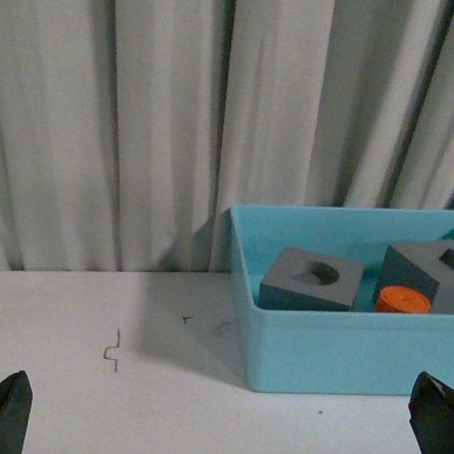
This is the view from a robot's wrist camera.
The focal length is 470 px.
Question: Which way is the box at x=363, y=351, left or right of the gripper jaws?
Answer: Right

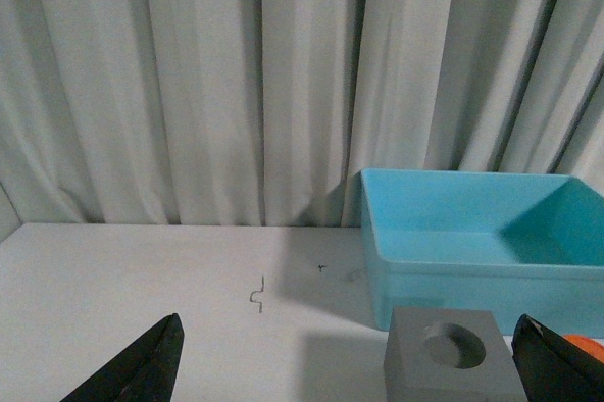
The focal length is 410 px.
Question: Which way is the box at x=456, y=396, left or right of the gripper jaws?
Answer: Right

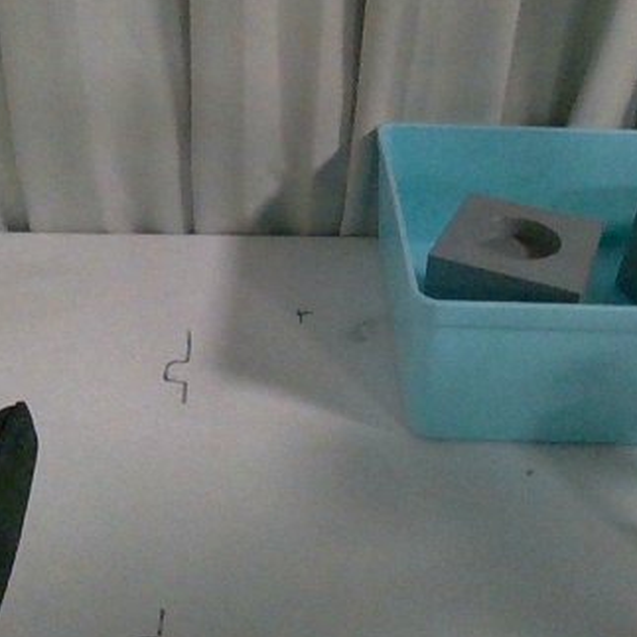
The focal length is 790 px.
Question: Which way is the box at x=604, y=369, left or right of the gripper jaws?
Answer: Right

